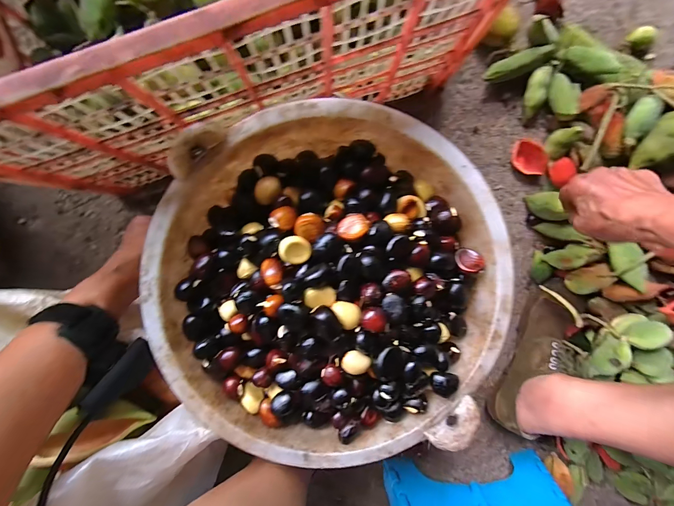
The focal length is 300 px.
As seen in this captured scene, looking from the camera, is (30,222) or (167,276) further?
(30,222)

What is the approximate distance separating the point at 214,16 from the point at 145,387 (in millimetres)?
319

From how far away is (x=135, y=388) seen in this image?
0.288 m

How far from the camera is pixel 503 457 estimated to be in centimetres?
53.1

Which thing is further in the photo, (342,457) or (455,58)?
(455,58)

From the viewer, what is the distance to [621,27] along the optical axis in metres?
0.494

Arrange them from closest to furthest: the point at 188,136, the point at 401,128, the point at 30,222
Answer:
1. the point at 188,136
2. the point at 401,128
3. the point at 30,222

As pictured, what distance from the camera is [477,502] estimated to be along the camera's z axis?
1.479ft

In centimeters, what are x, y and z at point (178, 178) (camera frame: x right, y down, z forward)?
(-13.3, -6.2, 25.6)

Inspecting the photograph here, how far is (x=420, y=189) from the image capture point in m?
0.314

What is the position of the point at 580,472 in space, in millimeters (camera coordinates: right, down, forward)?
(397, 358, 497)

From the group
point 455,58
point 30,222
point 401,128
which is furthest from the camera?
point 30,222

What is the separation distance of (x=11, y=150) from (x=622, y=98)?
0.683 m

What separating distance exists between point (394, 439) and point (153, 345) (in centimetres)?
23.2

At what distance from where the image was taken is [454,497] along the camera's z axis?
0.458 m

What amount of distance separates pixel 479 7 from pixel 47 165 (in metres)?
0.428

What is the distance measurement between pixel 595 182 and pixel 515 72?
0.232 meters

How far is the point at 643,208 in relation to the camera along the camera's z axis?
0.281m

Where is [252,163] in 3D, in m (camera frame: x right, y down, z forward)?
(-0.083, -0.087, 0.296)

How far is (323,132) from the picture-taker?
287 millimetres

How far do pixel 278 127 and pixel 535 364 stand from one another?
469 mm

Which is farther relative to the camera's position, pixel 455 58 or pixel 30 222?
pixel 30 222

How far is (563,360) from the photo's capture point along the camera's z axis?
434mm
